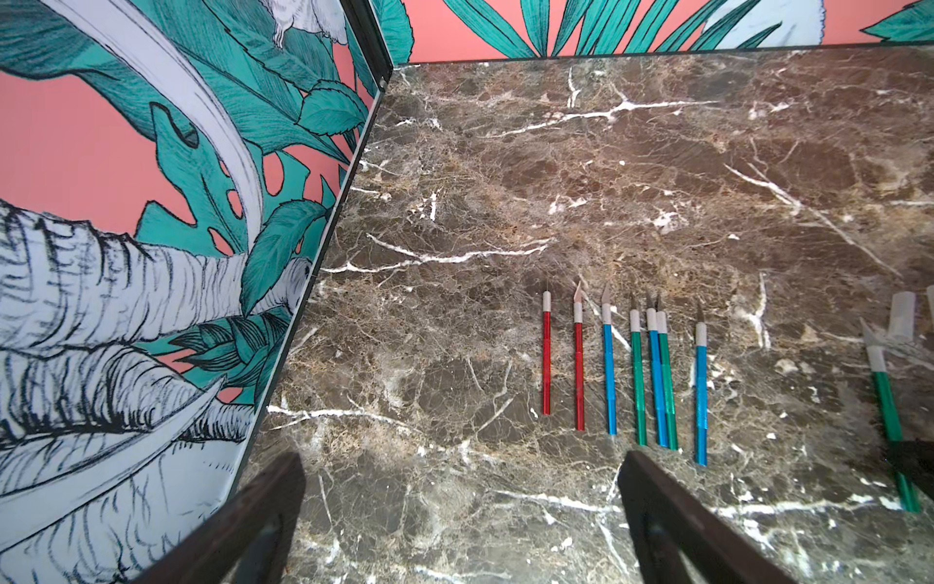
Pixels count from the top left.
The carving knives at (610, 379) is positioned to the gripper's right.
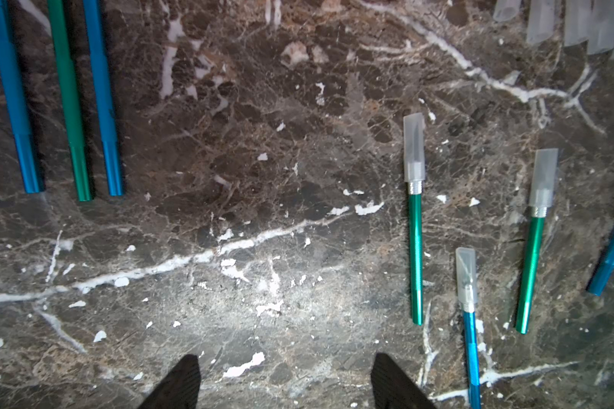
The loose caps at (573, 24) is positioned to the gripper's right.
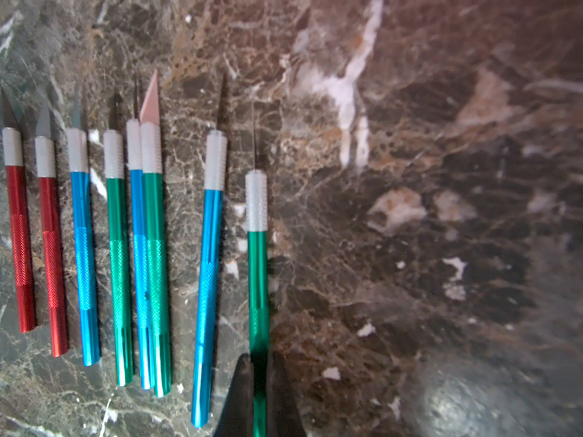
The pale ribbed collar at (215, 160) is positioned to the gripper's left.
